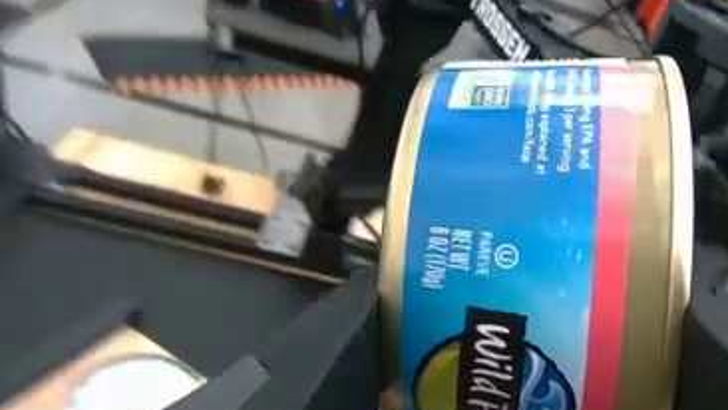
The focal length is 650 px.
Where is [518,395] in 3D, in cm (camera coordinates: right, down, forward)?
(2.3, 2.8, 9.3)

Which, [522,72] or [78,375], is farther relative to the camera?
[78,375]

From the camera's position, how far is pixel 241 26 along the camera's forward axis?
115.3 centimetres

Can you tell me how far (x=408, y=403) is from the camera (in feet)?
0.332

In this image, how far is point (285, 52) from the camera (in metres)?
1.141

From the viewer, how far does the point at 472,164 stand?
0.096 meters

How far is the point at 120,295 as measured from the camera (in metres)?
0.759

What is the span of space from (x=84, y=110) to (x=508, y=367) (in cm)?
288.6

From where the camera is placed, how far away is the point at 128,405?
0.449m

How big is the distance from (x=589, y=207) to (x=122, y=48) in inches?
133.70

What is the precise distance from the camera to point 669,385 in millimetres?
84

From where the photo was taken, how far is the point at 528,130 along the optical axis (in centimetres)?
9.7

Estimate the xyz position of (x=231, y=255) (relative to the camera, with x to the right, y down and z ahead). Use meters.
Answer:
(-0.165, 0.065, 0.856)

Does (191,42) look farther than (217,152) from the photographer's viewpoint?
Yes

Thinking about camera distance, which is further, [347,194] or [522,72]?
[347,194]

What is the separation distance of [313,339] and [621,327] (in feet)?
0.138

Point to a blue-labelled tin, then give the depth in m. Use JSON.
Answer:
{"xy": [536, 273], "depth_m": 0.089}

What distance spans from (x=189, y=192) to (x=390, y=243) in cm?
87.4
